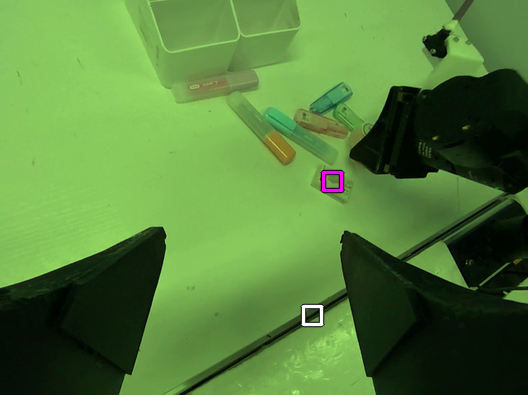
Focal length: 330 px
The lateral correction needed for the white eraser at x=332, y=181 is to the right.
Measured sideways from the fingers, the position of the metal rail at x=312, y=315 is 6.4 cm to the right.
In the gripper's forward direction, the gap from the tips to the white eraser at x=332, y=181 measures 21.4 cm.
